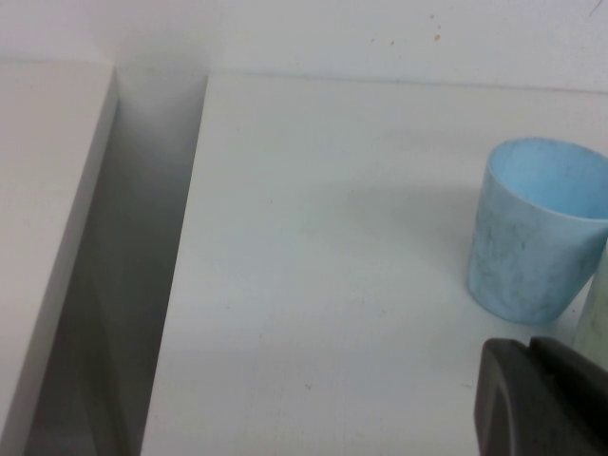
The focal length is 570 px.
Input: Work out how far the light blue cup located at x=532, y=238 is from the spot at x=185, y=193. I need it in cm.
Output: 46 centimeters
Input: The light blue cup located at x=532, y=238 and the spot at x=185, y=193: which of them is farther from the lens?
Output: The spot at x=185, y=193
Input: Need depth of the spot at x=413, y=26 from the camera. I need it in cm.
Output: 56 centimeters
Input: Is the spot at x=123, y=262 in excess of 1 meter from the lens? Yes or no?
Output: No
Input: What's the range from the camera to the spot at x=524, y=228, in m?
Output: 0.30 meters
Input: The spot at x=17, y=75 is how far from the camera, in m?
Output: 0.54 meters
